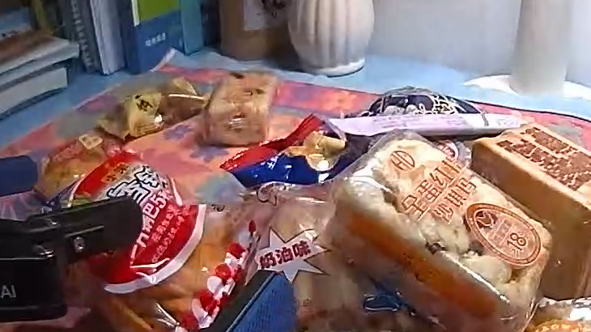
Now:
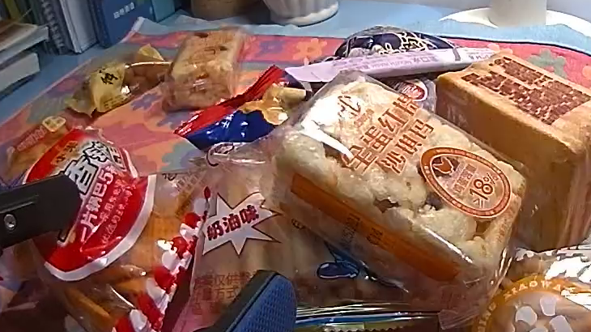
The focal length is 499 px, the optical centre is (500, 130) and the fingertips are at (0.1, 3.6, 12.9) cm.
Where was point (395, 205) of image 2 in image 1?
[444, 249]
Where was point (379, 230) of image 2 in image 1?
[429, 269]
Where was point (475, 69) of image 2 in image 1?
[509, 136]
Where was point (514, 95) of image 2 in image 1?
[543, 162]
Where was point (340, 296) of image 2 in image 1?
[378, 328]
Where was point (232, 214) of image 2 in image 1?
[285, 247]
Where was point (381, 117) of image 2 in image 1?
[432, 172]
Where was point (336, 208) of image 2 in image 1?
[390, 248]
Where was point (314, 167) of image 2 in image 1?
[374, 210]
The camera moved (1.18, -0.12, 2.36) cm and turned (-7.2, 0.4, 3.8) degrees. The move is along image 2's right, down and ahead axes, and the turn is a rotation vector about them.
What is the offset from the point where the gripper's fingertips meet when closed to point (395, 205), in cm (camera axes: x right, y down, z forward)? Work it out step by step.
Match in image 1: (444, 249)
Lens distortion: small
Without the rotation = (444, 249) rotated by (7.2, -0.4, -3.8) degrees = (448, 188)
Shift in x = 448 - 395 = 53 px
Pixels from centre = 448 - 500 = -52 px
Depth = (focal length * move right - pixels from centre * move ahead) / shift = (499 * 1.18 - (-52) * 2.36) / 53 = (588.82 - (-122.72)) / 53 = 711.54 / 53 = 13.4 cm
Right of the camera = (x - centre x) * depth / focal length = (395 - 500) * 13.4 / 499 = -2.8 cm
Down from the camera = (y - centre y) * depth / focal length = (205 - 130) * 13.4 / 499 = 2.0 cm
From the fingertips = (right, down, depth) - fingertips = (-2.8, 2.0, 13.4) - (0.1, 3.6, 12.9) = (-2.9, -1.6, 0.5) cm
Would the fingertips close on that exact spot? maybe
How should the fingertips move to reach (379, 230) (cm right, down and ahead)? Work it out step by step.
Match in image 1: (429, 269)
Lens distortion: small
Without the rotation = (429, 269) rotated by (7.2, -0.4, -3.8) degrees = (434, 208)
Shift in x = 434 - 379 = 55 px
Pixels from centre = 434 - 500 = -66 px
Depth = (focal length * move right - pixels from centre * move ahead) / shift = (499 * 1.18 - (-66) * 2.36) / 55 = (588.82 - (-155.76)) / 55 = 744.58 / 55 = 13.5 cm
Right of the camera: about -3.4 cm
Down from the camera: about 2.8 cm
From the fingertips = (right, down, depth) - fingertips = (-3.4, 2.8, 13.5) - (0.1, 3.6, 12.9) = (-3.5, -0.8, 0.6) cm
Would the fingertips close on that exact spot? maybe
